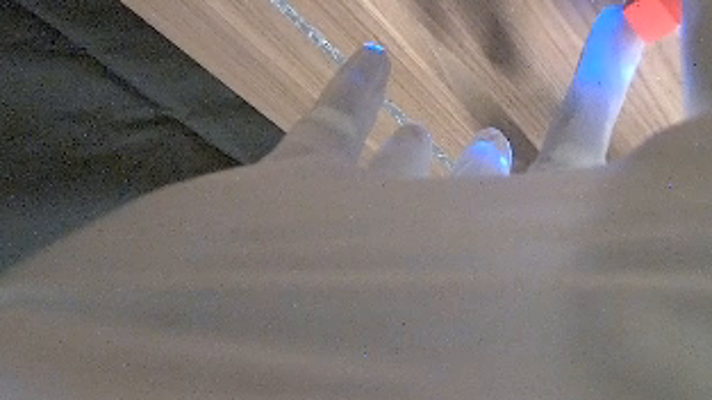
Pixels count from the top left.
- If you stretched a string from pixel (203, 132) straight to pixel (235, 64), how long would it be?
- about 105 mm
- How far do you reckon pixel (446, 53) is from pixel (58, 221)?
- about 407 mm
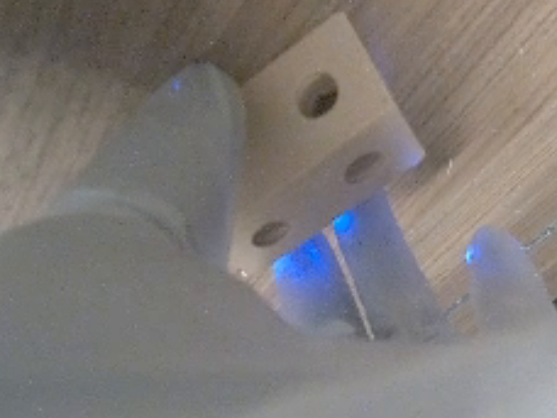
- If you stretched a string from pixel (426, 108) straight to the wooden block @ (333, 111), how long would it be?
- about 64 mm
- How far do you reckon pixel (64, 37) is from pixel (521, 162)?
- about 202 mm
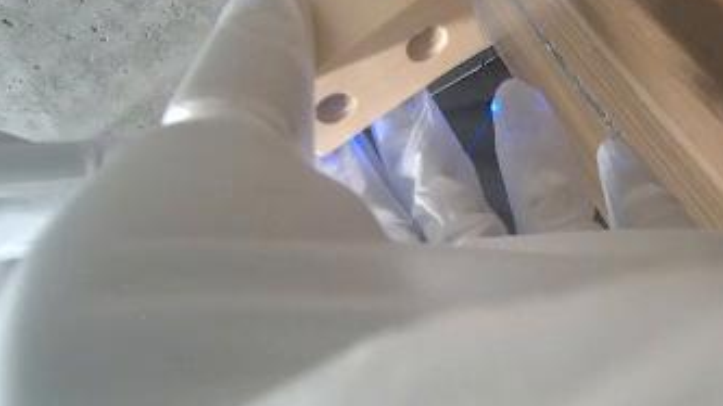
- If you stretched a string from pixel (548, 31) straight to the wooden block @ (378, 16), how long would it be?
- about 308 mm
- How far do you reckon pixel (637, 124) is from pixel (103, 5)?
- about 694 mm
